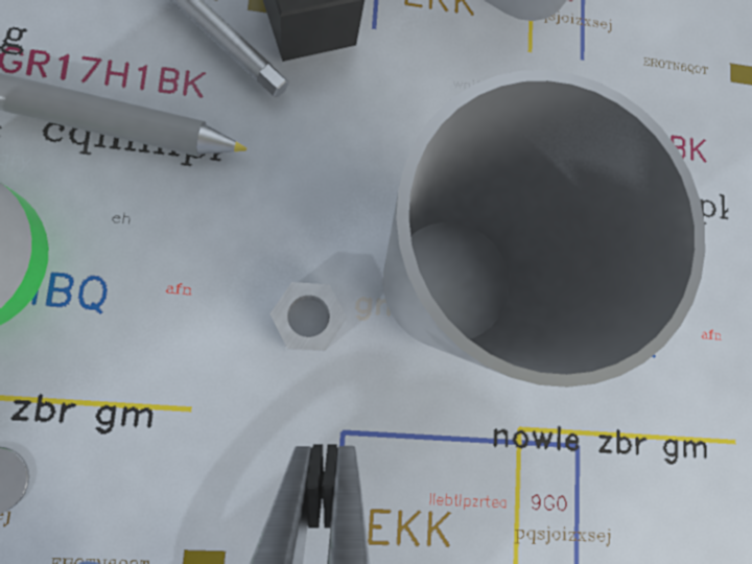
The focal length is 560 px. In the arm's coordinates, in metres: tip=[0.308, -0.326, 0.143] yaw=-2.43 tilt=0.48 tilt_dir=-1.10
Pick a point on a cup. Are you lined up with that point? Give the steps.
Cup: at (544, 231)
Going straight down, the gripper lands at: (313, 423)
Gap right in the picture ≈ 0.084 m
Gap up in the picture ≈ 0.071 m
Picture right, in the arm's axes = (cos(yaw), sin(yaw)) = (cos(-2.43), sin(-2.43)) = (-0.757, -0.653)
Picture up, in the arm's axes = (-sin(yaw), cos(yaw)) = (0.653, -0.757)
Move = gap right · picture right + gap up · picture up = 0.084 · (-0.757, -0.653) + 0.071 · (0.653, -0.757) = (-0.017, -0.109) m
Goal = tip + move = (0.308, -0.326) + (-0.017, -0.109) = (0.291, -0.435) m
Length of the move = √((-0.017)² + (-0.109)²) = 0.110 m
Lined up (within 0.02 m)? 0.110 ≥ 0.02, so no
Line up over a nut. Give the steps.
Nut: at (314, 295)
Going straight down, the gripper lands at: (313, 423)
Gap right in the picture ≈ 0.000 m
Gap up in the picture ≈ 0.050 m
Picture right, in the arm's axes = (cos(yaw), sin(yaw)) = (cos(-2.43), sin(-2.43)) = (-0.757, -0.653)
Picture up, in the arm's axes = (-sin(yaw), cos(yaw)) = (0.653, -0.757)
Move = gap right · picture right + gap up · picture up = 0.000 · (-0.757, -0.653) + 0.050 · (0.653, -0.757) = (0.033, -0.038) m
Goal = tip + move = (0.308, -0.326) + (0.033, -0.038) = (0.341, -0.364) m
Length of the move = √(0.033² + (-0.038)²) = 0.050 m
Lined up before moving (within 0.02 m)? 0.050 ≥ 0.02, so no
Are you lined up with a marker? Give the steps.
Marker: at (111, 117)
Going straight down, the gripper lands at: (313, 423)
Gap right in the picture ≈ -0.079 m
Gap up in the picture ≈ 0.118 m
Picture right, in the arm's axes = (cos(yaw), sin(yaw)) = (cos(-2.43), sin(-2.43)) = (-0.757, -0.653)
Picture up, in the arm's axes = (-sin(yaw), cos(yaw)) = (0.653, -0.757)
Move = gap right · picture right + gap up · picture up = -0.079 · (-0.757, -0.653) + 0.118 · (0.653, -0.757) = (0.137, -0.038) m
Goal = tip + move = (0.308, -0.326) + (0.137, -0.038) = (0.445, -0.364) m
Length of the move = √(0.137² + (-0.038)²) = 0.142 m
Lined up (within 0.02 m)? 0.142 ≥ 0.02, so no
